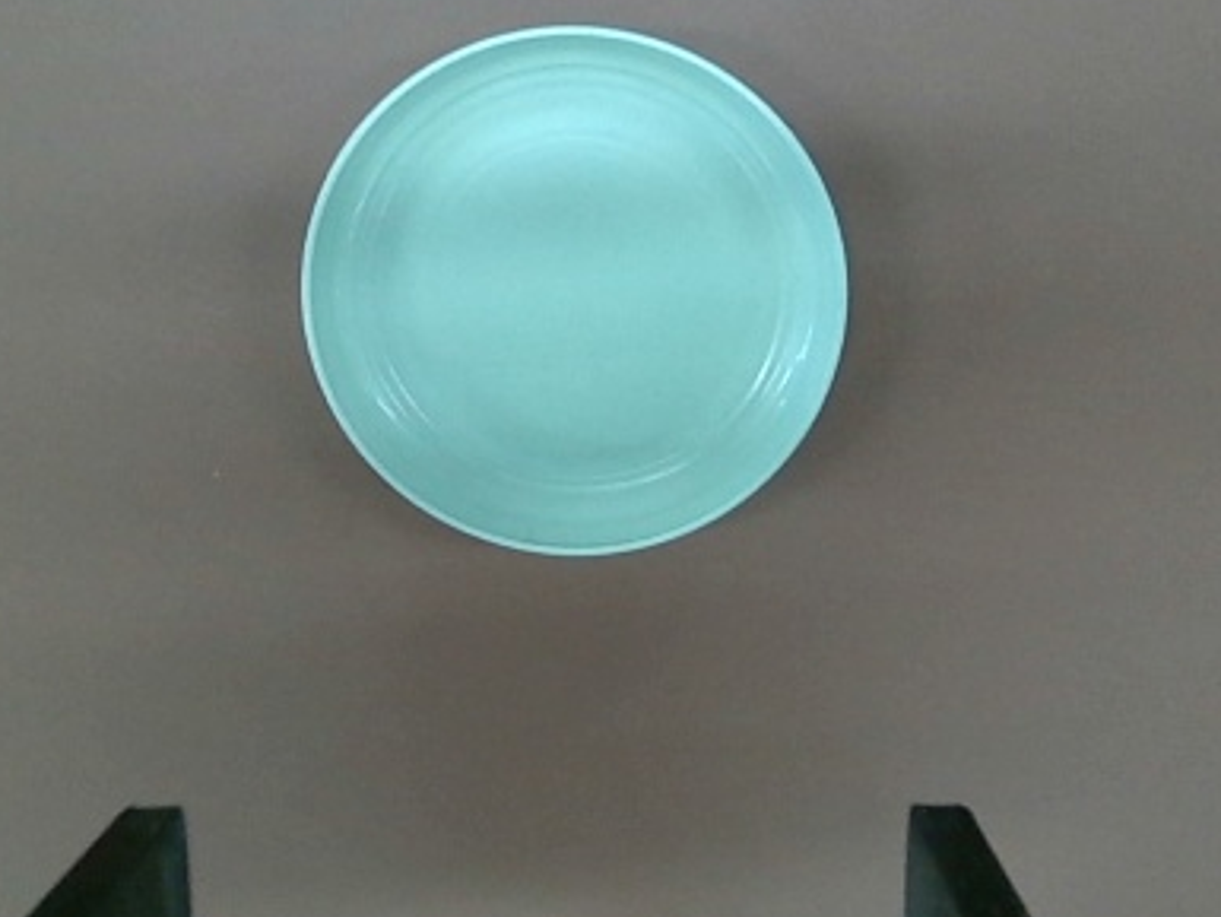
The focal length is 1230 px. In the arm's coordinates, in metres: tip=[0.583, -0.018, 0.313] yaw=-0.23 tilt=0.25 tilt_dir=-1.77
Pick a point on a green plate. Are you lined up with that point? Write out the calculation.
Green plate: pixel (572, 268)
Going straight down, the gripper lands at: (591, 259)
Gap right in the picture: about -0.007 m
Gap up in the picture: about -0.004 m
Picture right, in the arm's axes = (cos(yaw), sin(yaw)) = (cos(-0.23), sin(-0.23)) = (0.974, -0.228)
Picture up, in the arm's axes = (-sin(yaw), cos(yaw)) = (0.228, 0.974)
Move = gap right * picture right + gap up * picture up = -0.007 * (0.974, -0.228) + (-0.004) * (0.228, 0.974) = (-0.008, -0.002) m
New position = tip + move = (0.583, -0.018) + (-0.008, -0.002) = (0.575, -0.020) m
Length of the move = sqrt((-0.008)^2 + (-0.002)^2) = 0.008 m
Lined up (within 0.02 m)? 0.008 < 0.02, so yes
